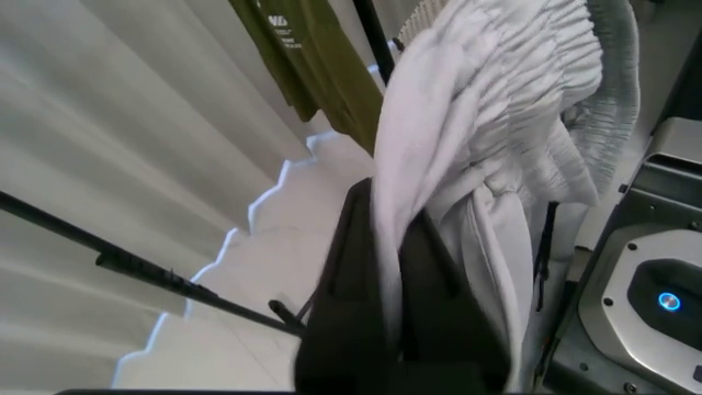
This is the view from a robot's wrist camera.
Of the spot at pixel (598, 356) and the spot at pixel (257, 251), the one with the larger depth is the spot at pixel (257, 251).
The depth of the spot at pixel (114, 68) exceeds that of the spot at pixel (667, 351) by 0.721 meters.
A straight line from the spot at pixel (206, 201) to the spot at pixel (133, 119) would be 0.396 meters long.
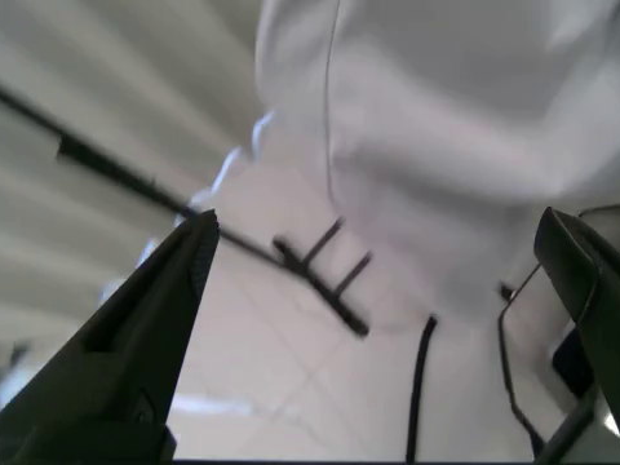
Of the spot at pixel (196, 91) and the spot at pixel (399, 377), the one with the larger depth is the spot at pixel (196, 91).
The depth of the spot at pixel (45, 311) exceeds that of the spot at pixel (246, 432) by 0.270 meters.
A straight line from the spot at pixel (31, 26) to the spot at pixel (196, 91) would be 0.424 meters long.
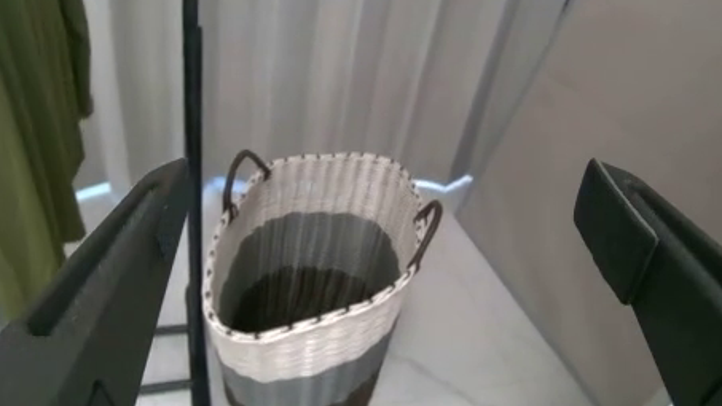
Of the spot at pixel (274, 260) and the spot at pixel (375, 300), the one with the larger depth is the spot at pixel (274, 260).
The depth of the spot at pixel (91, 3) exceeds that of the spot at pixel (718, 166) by 0.160 meters.
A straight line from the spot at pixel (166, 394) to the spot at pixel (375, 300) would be 0.577 meters long.
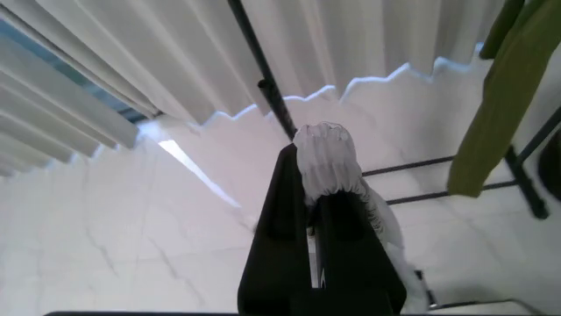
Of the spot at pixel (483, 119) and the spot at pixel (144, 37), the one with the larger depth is the spot at pixel (144, 37).
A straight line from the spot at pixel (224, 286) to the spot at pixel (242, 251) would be 0.162 meters long.
